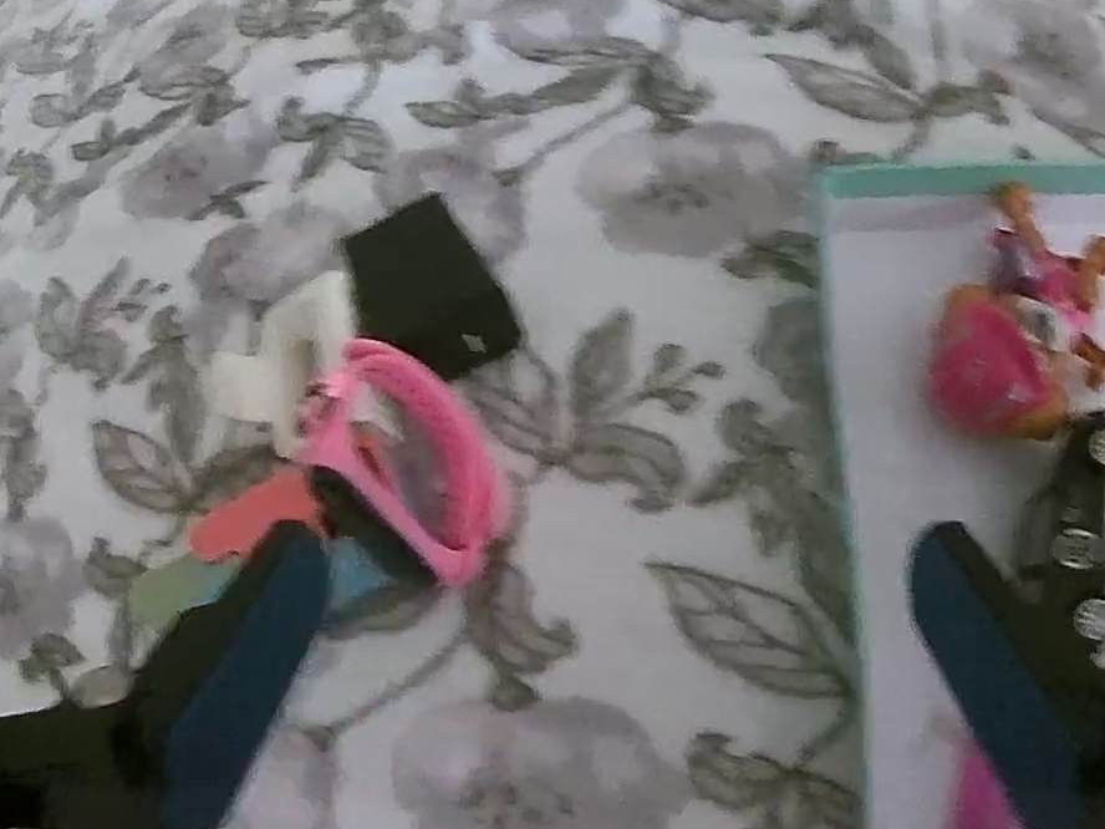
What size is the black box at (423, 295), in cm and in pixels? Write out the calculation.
Physical size ≈ 5.7 cm
Edges: (381, 219), (468, 375)
Apparent size = √((468 - 381)² + (375 - 219)²) = 179 px
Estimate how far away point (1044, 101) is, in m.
0.26
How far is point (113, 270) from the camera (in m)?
0.27
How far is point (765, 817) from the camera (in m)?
0.16
